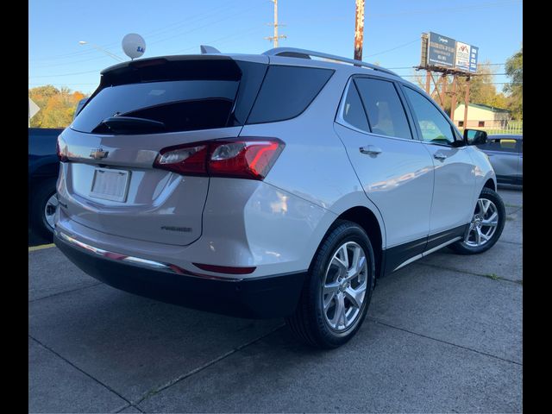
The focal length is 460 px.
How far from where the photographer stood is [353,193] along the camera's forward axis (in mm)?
2873

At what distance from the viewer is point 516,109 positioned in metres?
61.3

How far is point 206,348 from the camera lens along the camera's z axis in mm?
2998

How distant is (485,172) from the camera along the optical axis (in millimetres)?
5066

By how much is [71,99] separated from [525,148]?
6441cm

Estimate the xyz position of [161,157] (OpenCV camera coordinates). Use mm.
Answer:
(-594, -258, 2391)

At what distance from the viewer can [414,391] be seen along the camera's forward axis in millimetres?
2539

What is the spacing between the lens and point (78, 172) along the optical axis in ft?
9.53

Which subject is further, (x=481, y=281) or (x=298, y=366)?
(x=481, y=281)

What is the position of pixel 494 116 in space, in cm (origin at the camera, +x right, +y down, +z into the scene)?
(3380, -1406, 7112)

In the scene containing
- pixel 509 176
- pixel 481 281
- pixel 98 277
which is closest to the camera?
pixel 98 277

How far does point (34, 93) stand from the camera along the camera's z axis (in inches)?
2395

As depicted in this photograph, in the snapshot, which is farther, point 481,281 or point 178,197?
point 481,281

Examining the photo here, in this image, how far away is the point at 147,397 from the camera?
245 cm

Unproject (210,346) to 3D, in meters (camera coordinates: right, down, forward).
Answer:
(-0.43, 0.92, 3.03)

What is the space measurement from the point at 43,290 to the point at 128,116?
2.25 metres

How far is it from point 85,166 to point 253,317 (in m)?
1.40

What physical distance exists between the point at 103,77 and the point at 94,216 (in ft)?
3.55

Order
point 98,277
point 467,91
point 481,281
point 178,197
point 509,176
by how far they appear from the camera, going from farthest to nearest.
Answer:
point 467,91, point 509,176, point 481,281, point 98,277, point 178,197

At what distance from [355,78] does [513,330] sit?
2.14 meters

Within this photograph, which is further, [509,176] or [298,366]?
[509,176]

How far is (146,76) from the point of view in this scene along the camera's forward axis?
2891 mm

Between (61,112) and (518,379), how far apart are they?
55120 millimetres
